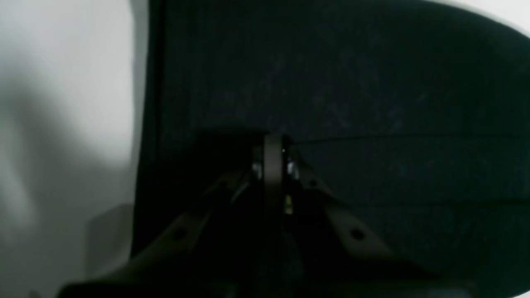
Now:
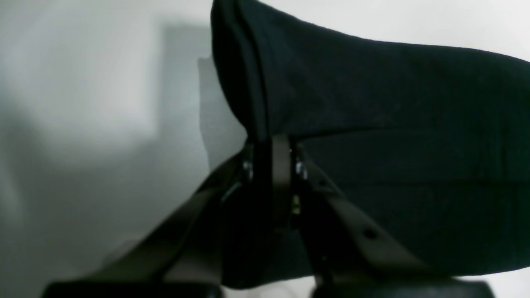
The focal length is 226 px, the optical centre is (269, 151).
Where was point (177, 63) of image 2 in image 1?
out of view
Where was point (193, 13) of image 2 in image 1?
out of view
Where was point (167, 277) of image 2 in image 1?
on the gripper
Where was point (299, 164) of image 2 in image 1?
on the gripper
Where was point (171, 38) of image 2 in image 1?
out of view
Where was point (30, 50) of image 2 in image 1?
out of view
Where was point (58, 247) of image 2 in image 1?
out of view
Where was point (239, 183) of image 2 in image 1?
on the gripper
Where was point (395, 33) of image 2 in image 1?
out of view
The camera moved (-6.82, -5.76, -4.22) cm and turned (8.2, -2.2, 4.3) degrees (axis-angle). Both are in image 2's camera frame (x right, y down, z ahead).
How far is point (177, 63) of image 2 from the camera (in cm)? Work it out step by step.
Same point in image 1: out of view, so can't triangulate
Estimated depth ≈ 18.5 cm
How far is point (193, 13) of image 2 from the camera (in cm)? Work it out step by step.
Same point in image 1: out of view, so can't triangulate
Estimated depth ≈ 19.2 cm
